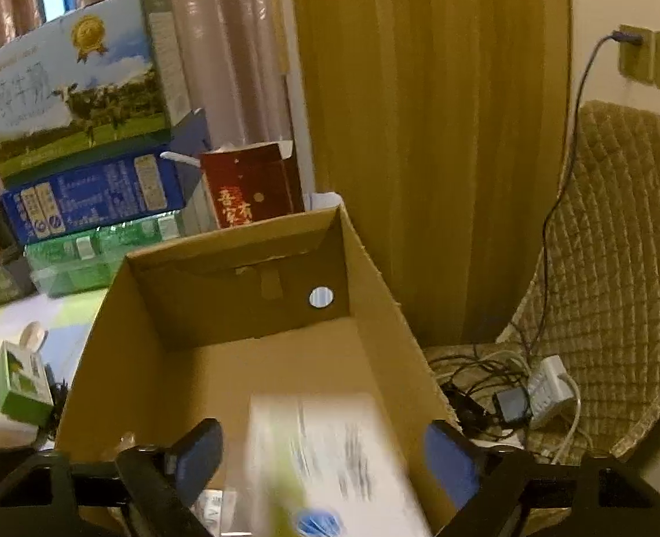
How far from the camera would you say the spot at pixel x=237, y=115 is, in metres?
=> 1.446
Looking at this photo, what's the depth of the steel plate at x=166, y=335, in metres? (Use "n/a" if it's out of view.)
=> n/a
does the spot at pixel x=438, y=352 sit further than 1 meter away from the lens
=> No
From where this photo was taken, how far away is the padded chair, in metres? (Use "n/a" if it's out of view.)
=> 0.502
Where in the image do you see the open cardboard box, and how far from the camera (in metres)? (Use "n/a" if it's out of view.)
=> x=378, y=286, 0.304 meters
